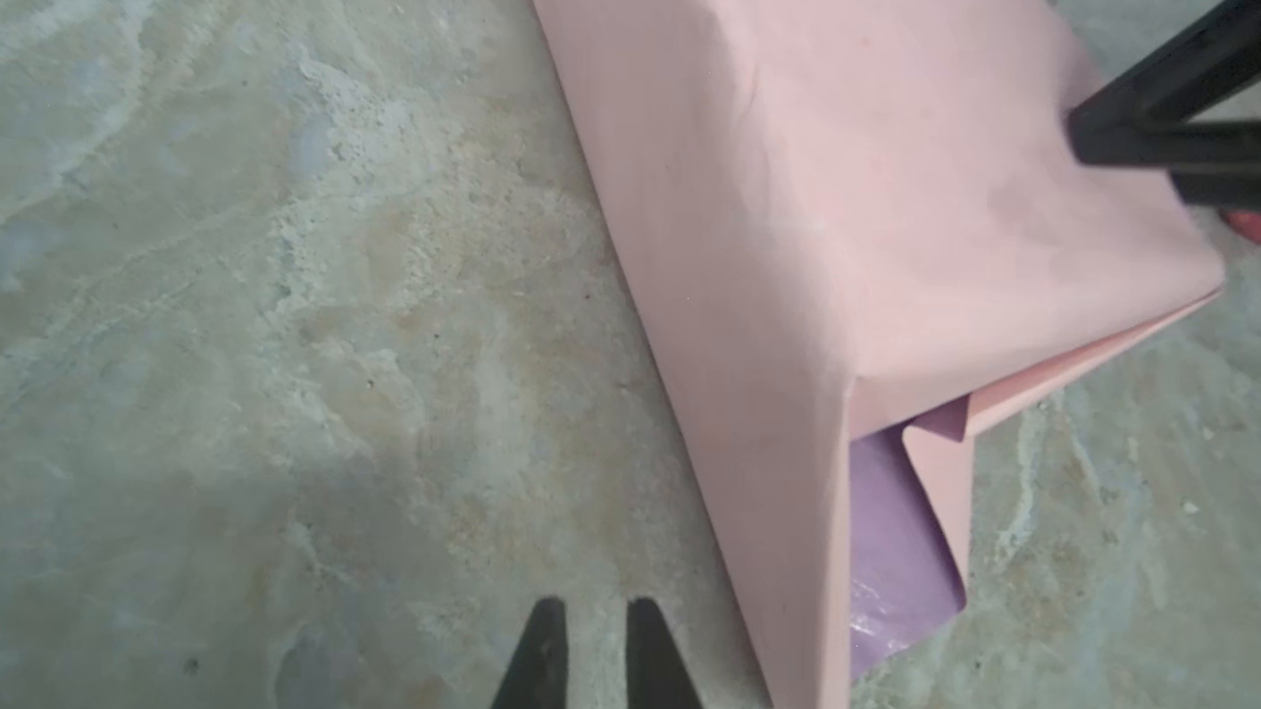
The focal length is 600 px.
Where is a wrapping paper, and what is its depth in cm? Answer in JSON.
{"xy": [821, 64], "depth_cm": 12.1}
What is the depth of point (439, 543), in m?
0.140
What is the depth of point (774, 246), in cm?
10.7
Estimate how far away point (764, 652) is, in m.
0.138
